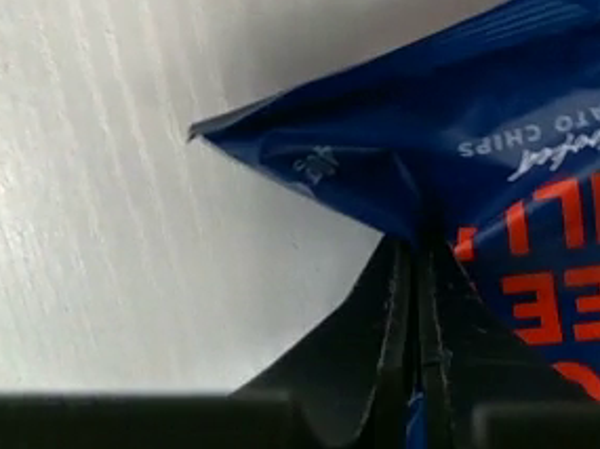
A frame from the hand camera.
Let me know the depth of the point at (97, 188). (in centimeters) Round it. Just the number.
14
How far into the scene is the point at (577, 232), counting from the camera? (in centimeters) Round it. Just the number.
13
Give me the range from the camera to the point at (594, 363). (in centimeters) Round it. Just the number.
14
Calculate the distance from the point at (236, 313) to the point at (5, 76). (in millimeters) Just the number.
55
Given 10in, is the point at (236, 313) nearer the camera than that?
yes
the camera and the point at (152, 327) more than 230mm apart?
no
